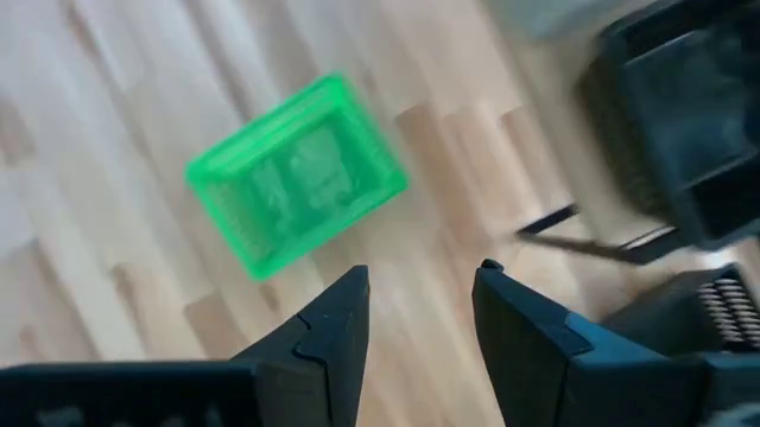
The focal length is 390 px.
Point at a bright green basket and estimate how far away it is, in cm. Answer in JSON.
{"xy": [304, 171], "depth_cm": 37.1}
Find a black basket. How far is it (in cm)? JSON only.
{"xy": [669, 84], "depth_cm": 22.1}
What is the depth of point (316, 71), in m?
0.37
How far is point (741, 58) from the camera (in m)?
0.22
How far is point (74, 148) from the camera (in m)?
0.36
